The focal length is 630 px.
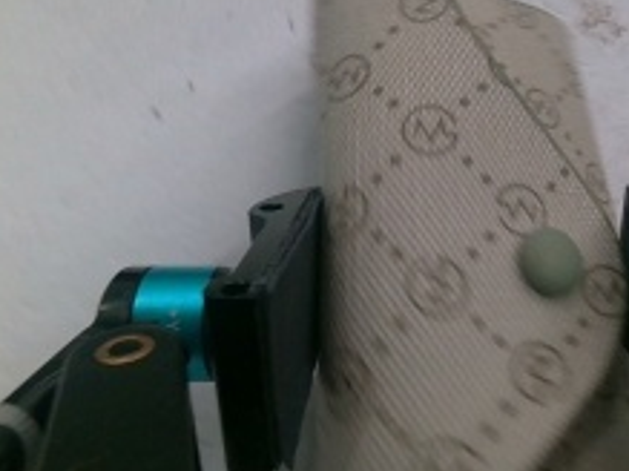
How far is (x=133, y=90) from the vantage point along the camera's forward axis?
13.8 centimetres

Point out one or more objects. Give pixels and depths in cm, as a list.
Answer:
- small grey snap button [550, 262]: 8.7 cm
- rolled beige patterned pouch [475, 302]: 8.6 cm

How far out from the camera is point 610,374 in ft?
0.29

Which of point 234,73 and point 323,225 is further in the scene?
point 234,73

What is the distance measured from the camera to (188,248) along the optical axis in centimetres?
12.3

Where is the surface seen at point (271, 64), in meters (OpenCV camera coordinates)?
(-0.009, -0.039, 0.144)

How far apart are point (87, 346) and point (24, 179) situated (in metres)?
0.07

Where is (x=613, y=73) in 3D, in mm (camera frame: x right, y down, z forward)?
(77, -42, 151)

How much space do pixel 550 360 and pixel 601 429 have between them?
14mm

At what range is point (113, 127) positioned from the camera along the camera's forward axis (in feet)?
0.44

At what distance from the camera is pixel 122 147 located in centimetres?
13.2

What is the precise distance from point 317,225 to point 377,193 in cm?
1.1

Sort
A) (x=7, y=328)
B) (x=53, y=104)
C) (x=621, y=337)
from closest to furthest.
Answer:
(x=621, y=337)
(x=7, y=328)
(x=53, y=104)

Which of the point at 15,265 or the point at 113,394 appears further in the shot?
the point at 15,265

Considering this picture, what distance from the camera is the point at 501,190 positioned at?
0.09 meters

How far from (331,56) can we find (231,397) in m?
0.06

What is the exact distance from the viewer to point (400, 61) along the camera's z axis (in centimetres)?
10.1

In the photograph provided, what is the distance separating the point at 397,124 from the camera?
0.318ft
